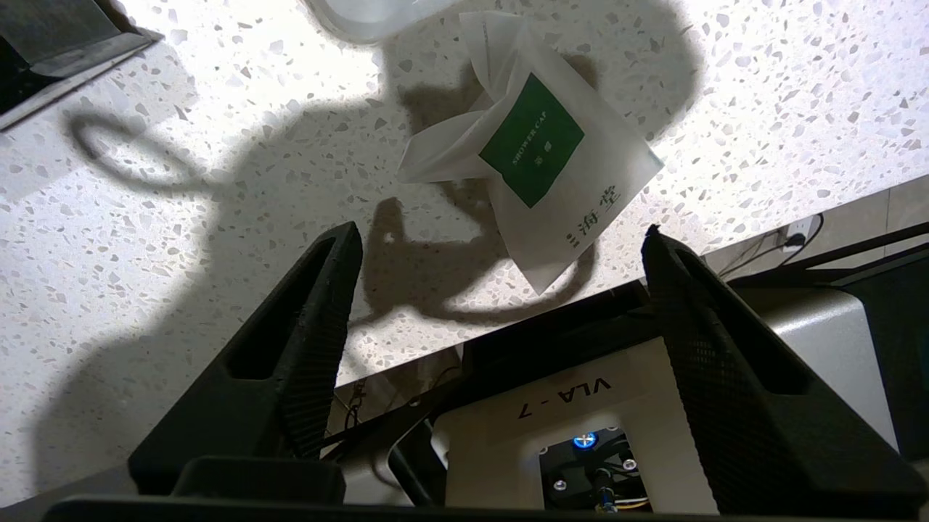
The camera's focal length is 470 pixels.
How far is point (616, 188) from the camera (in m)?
0.16
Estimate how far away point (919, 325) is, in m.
0.28
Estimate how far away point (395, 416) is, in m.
0.36
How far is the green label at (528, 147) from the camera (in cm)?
13.7
